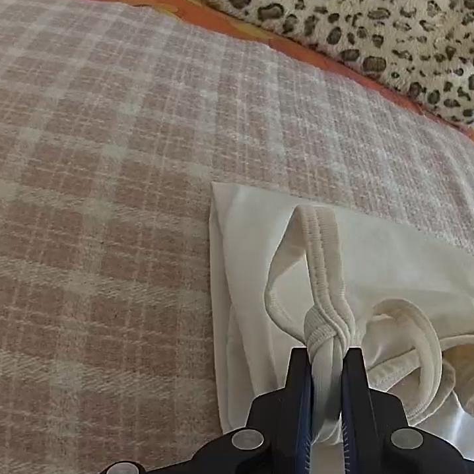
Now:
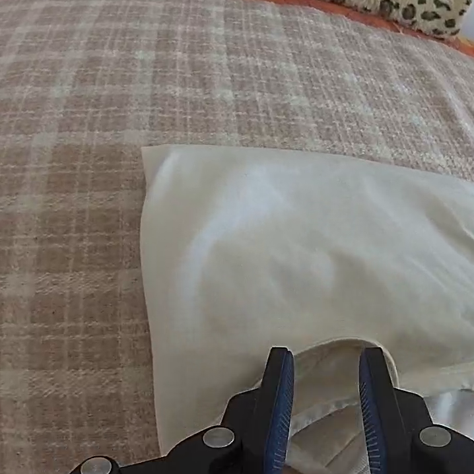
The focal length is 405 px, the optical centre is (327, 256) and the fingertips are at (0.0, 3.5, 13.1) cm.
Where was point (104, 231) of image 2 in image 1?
[168, 251]
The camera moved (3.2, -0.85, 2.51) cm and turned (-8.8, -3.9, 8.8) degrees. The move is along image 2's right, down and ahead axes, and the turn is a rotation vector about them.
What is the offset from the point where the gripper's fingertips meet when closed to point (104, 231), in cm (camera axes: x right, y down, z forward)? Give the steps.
Same point in image 1: (168, 251)
Lens distortion: too large to triangulate
Estimated depth ≈ 15.0 cm
Right of the camera ≈ -9.3 cm
Down from the camera ≈ -1.0 cm
Offset = (right, down, depth) - fingertips = (-9.3, -1.0, 15.0) - (0.0, 3.5, 13.1) = (-9.3, -4.5, 1.9) cm
Would closing now pinch that exact spot? no
